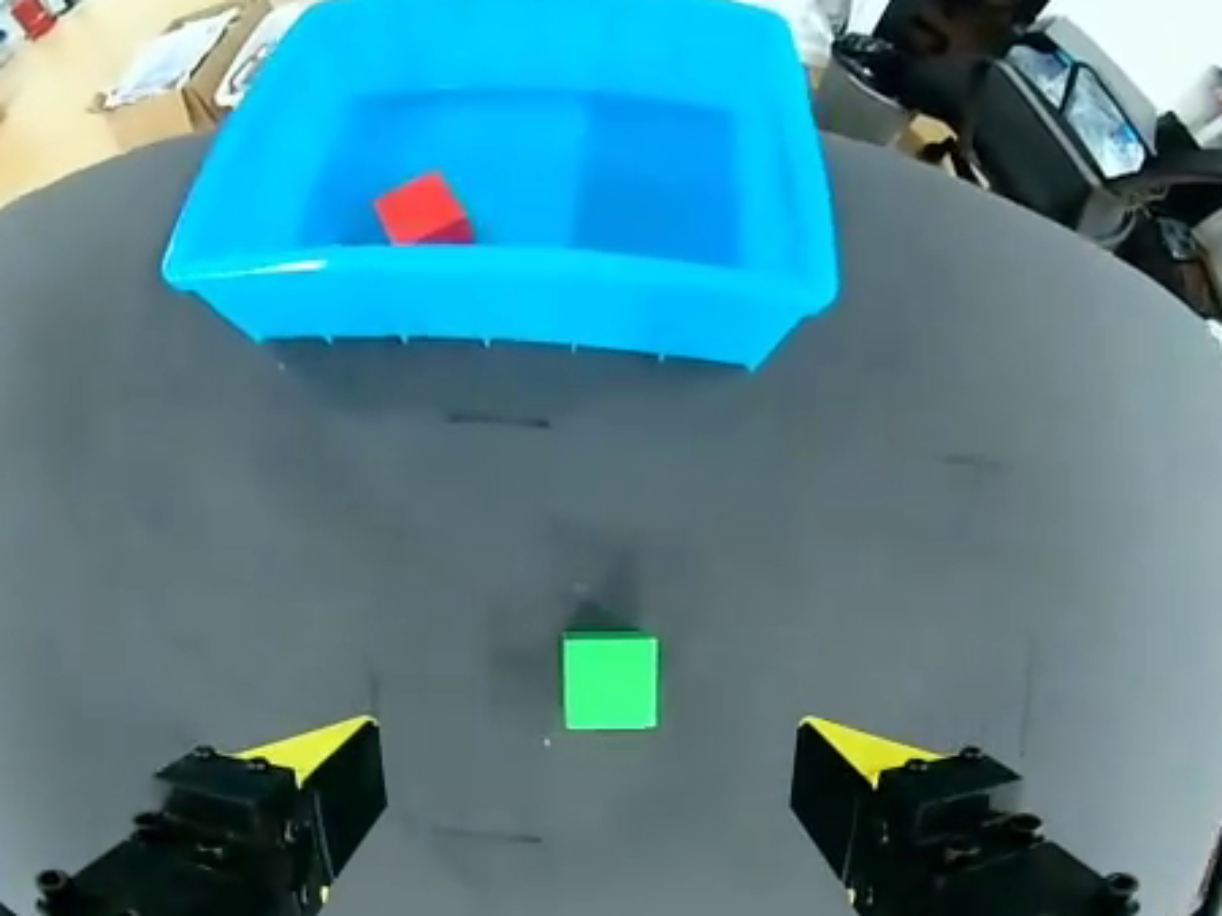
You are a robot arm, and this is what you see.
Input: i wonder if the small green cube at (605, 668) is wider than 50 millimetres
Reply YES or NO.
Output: NO
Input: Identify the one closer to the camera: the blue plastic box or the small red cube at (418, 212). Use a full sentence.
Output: Out of the blue plastic box and the small red cube at (418, 212), closest to the camera is the small red cube.
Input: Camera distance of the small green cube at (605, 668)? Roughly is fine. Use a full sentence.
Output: From the viewpoint of this photo, the small green cube at (605, 668) is 173 millimetres away.
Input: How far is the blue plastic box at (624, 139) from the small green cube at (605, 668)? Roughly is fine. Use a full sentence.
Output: The distance separating the blue plastic box at (624, 139) and the small green cube at (605, 668) is roughly 230 millimetres.
